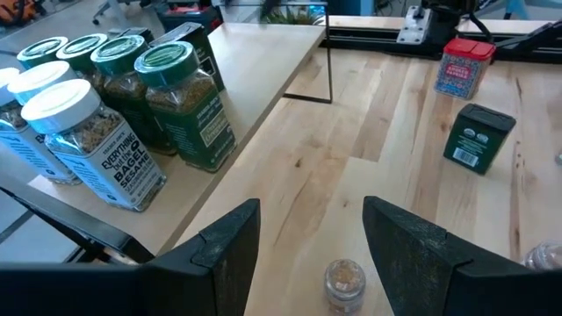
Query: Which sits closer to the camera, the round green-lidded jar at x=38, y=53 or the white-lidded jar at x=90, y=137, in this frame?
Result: white-lidded jar
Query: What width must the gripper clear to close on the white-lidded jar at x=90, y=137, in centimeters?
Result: 5.2
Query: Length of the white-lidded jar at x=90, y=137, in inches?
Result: 4.4
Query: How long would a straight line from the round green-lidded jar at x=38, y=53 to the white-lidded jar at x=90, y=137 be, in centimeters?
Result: 12.3
